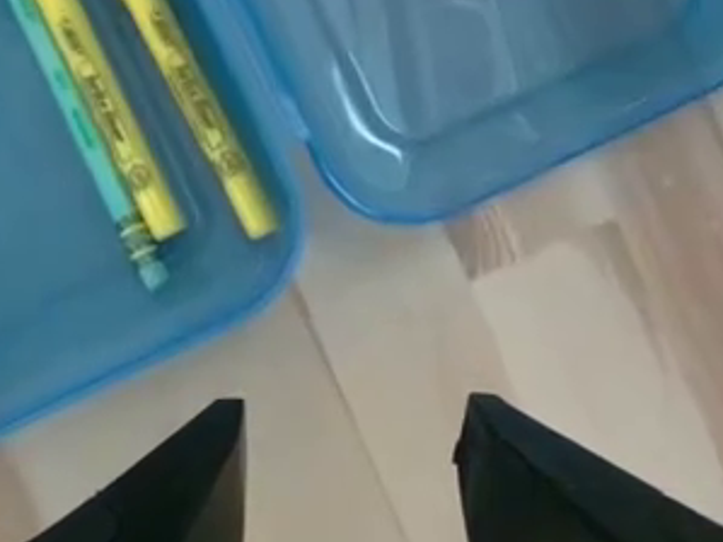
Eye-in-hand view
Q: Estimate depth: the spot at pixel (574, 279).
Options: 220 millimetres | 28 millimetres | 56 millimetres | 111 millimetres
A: 220 millimetres
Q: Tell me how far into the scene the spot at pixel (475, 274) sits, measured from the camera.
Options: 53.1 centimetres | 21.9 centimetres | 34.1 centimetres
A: 21.9 centimetres
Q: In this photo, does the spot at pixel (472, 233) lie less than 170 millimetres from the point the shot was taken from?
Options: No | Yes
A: No
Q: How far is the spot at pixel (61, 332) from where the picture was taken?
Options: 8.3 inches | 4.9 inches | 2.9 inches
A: 8.3 inches
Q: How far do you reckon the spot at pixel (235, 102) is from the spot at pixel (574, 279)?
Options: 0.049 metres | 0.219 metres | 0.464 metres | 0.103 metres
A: 0.103 metres
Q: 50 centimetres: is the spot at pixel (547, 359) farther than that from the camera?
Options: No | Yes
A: No
